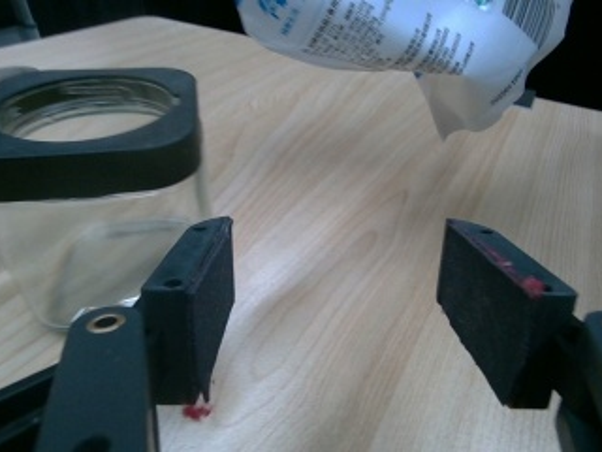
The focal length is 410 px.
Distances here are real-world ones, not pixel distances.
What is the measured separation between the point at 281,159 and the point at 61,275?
166mm

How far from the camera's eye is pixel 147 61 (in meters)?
0.427

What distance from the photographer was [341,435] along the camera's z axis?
0.449 ft

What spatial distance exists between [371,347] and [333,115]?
0.732 feet

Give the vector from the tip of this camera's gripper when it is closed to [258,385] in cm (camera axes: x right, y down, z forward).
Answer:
(-2.4, 5.1, 3.6)

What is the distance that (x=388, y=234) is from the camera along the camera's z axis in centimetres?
22.0

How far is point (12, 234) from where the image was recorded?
0.131m

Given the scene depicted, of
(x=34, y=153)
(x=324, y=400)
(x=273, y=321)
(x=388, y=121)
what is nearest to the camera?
(x=34, y=153)

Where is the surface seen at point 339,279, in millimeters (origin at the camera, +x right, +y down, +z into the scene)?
(18, 25, 193)

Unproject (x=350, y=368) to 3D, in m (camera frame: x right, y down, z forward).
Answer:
(0.019, 0.055, 0.157)

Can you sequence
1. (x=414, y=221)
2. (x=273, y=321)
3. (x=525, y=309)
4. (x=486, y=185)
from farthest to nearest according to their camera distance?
(x=486, y=185) → (x=414, y=221) → (x=273, y=321) → (x=525, y=309)

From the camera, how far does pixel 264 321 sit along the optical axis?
0.565ft

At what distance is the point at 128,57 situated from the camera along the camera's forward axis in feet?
1.416

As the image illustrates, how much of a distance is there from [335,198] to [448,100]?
0.081m

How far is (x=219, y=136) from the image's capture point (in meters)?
0.300

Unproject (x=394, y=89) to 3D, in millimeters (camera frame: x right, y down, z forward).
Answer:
(89, -130, 390)

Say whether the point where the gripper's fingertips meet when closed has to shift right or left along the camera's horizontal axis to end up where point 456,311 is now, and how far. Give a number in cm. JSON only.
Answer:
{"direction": "right", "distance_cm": 2.3}

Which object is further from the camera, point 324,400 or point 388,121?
point 388,121

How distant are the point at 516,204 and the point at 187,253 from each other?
226 millimetres

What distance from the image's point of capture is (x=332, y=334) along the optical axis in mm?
168

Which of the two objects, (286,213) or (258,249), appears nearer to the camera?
(258,249)

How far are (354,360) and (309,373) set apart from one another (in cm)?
1.9

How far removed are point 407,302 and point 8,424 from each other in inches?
6.08

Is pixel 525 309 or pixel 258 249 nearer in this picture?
pixel 525 309

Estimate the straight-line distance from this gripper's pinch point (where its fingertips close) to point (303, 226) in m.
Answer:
0.109

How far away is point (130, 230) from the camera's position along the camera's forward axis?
13.8cm

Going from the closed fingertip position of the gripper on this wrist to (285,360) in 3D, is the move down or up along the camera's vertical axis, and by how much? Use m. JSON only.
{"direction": "down", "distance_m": 0.045}
